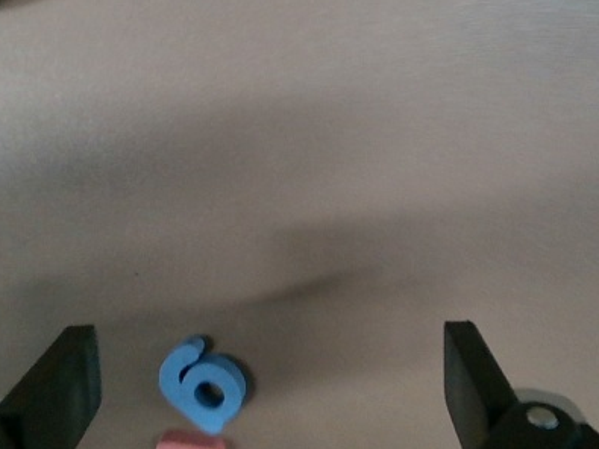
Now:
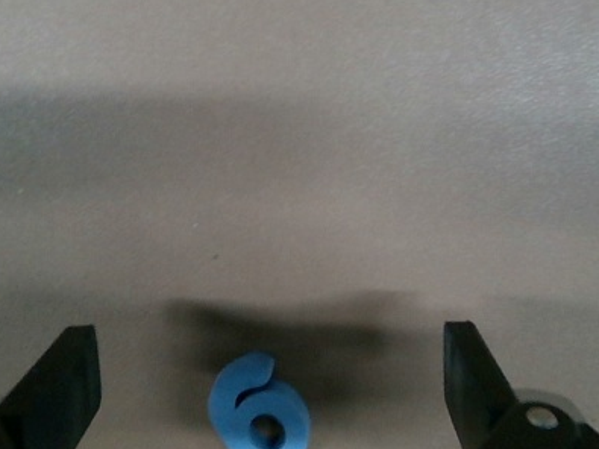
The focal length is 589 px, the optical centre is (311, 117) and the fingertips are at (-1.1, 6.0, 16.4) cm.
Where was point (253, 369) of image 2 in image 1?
[187, 350]
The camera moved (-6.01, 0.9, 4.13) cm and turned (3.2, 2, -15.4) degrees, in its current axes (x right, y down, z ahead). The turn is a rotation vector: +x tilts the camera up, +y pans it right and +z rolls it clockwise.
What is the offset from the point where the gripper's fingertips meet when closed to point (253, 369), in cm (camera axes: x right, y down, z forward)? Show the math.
Match in image 1: (187, 350)
Lens distortion: small
Corrected for the turn = (187, 350) rotated by (-3.2, -2, 15.4) degrees = (99, 345)
Disparity in x = 99 − 253 = -154 px
Pixels from centre = 99 − 311 = -212 px
Depth = (focal length × move right − pixels from centre × move ahead) ÷ disparity = (589 × (-6.01) − (-212) × 4.13) ÷ (-154) = (-3539.89 − (-875.56)) ÷ (-154) = -2664.33 ÷ (-154) = 17.3 cm
Right of the camera = (x − centre x) × depth ÷ focal length = (253 − 311) × 17.3 ÷ 589 = -1.7 cm
Down from the camera = (y − centre y) × depth ÷ focal length = (369 − 117) × 17.3 ÷ 589 = 7.4 cm
From the fingertips = (right, down, depth) − fingertips = (-1.7, 7.4, 17.3) − (-1.1, 6.0, 16.4) = (-0.6, 1.4, 0.9) cm
Between the fingers? maybe
